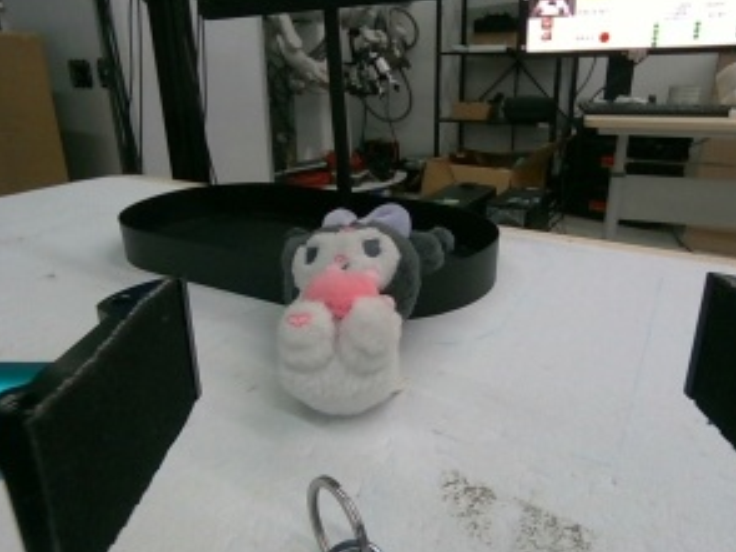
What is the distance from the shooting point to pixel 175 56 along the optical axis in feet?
4.35

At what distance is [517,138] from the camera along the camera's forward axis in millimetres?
3280

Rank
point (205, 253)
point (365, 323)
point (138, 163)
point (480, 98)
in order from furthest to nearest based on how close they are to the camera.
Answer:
point (480, 98) > point (138, 163) > point (205, 253) > point (365, 323)

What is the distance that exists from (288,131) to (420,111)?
0.90 meters

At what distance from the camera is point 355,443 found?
8.14 inches

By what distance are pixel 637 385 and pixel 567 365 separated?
0.03 m

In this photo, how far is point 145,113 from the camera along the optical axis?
1781 millimetres

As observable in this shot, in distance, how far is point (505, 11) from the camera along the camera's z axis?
10.144 feet

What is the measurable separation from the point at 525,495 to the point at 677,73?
2090 millimetres

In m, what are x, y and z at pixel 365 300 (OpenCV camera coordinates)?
(-0.001, 0.010, 0.208)

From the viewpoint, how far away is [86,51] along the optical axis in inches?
80.38

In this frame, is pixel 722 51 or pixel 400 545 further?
pixel 722 51

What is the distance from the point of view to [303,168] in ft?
10.97

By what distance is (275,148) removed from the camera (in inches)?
127.15

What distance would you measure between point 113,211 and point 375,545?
48.7 cm

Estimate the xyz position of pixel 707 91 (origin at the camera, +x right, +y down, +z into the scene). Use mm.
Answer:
(1134, -617, 1766)

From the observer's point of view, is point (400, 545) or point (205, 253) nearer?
point (400, 545)

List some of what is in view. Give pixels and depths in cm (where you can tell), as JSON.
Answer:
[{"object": "black oval tray", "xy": [193, 236]}, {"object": "key ring", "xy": [340, 535]}, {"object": "plush toy", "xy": [348, 310], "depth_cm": 20.7}]
